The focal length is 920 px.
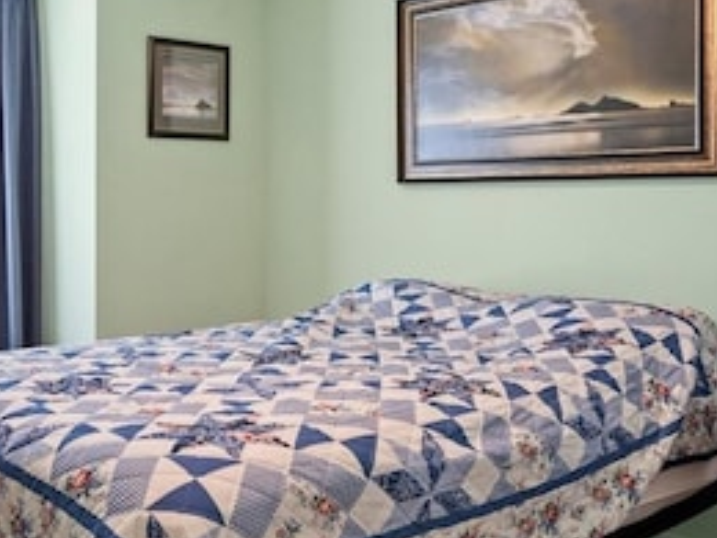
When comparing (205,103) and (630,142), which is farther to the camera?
(205,103)

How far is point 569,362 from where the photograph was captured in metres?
2.72

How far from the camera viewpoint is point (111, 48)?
4241 mm

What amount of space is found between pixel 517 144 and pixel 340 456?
2116 millimetres

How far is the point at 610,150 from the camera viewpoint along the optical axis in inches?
136

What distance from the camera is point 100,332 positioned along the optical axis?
4264mm

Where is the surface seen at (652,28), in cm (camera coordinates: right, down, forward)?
(106, -87, 332)

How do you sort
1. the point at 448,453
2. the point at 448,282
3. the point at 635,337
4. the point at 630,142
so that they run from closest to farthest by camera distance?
1. the point at 448,453
2. the point at 635,337
3. the point at 630,142
4. the point at 448,282

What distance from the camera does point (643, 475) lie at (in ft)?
8.66

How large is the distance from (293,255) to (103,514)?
10.3 feet

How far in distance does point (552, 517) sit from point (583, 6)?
203 cm

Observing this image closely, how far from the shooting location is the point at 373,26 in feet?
14.2

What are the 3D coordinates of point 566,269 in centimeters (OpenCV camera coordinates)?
(82, 0, 363)

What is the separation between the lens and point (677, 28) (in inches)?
128

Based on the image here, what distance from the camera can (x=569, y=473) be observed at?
241 cm

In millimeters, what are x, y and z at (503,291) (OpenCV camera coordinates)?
(602, 87, 3847)

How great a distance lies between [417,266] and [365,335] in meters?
0.78

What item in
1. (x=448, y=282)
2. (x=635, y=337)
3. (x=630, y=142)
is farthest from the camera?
(x=448, y=282)

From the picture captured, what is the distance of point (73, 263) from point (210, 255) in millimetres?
691

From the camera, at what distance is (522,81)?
3717mm

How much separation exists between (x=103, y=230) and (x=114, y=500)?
8.89ft

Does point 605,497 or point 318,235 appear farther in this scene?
point 318,235

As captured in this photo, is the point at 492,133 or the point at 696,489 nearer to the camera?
the point at 696,489
